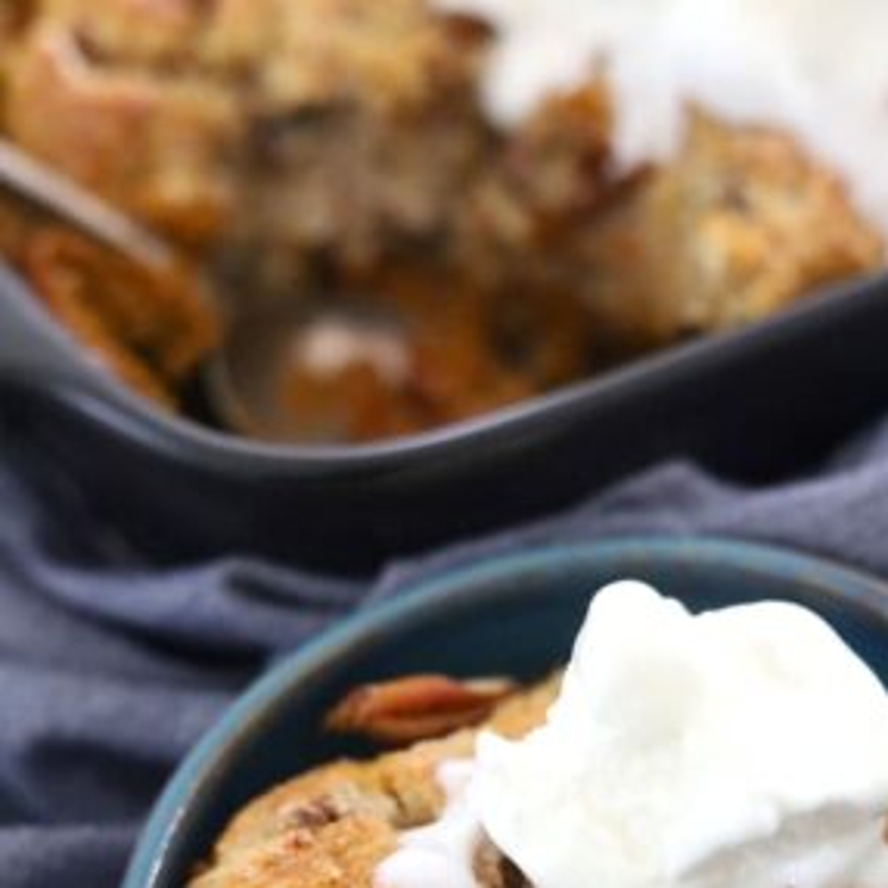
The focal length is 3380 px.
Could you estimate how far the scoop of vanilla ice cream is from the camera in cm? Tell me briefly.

Its depth is about 40.0 centimeters.

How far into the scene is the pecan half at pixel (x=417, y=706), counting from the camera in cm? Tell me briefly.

I'd estimate 44.8 centimeters.

